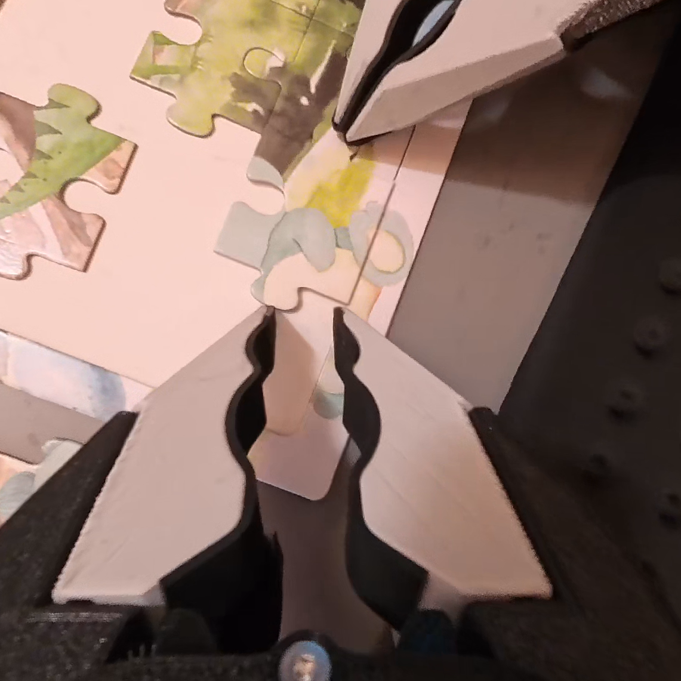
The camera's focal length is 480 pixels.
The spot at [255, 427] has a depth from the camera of 4 inches.
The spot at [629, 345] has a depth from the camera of 6 inches.
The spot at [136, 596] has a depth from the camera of 2 inches.
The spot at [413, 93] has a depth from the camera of 5 inches.
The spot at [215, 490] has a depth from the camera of 3 inches.
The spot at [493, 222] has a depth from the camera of 7 inches.
